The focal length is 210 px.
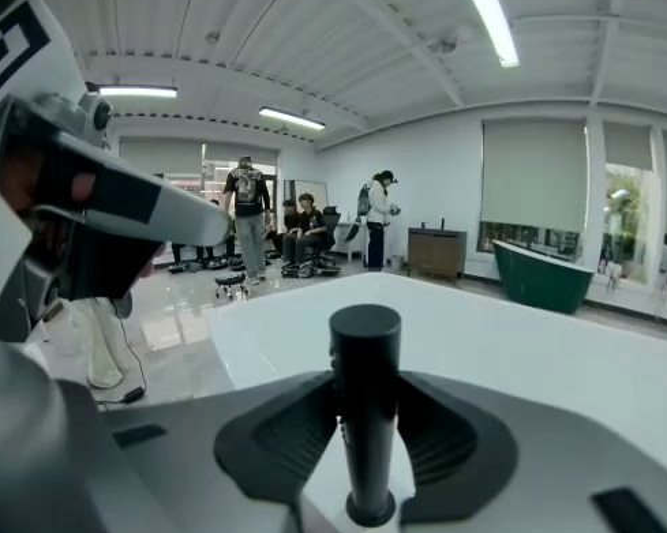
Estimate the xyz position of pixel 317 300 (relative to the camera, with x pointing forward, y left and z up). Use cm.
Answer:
(70.3, 5.7, -11.6)

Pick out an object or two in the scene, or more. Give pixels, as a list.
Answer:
- black shower head handle (366, 355)

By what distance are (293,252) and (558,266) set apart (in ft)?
11.859

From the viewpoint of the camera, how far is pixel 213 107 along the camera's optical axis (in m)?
2.975

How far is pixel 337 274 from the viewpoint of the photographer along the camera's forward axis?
3113 mm

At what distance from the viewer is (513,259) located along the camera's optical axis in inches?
69.75

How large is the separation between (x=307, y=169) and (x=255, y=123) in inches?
62.32

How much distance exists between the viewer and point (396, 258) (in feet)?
11.127

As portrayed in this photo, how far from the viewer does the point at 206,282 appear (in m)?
2.737

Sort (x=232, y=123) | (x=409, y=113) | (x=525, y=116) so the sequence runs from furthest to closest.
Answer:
(x=232, y=123)
(x=409, y=113)
(x=525, y=116)

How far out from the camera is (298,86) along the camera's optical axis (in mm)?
2574

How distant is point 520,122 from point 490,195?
4.082ft

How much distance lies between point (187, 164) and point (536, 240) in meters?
6.311

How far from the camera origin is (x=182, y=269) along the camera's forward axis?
326.9 centimetres

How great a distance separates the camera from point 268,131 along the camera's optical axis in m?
4.104

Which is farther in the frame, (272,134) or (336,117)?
(272,134)

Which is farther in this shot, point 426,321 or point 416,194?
point 416,194

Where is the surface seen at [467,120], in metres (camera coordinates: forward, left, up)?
(2.415, -2.010, 2.350)
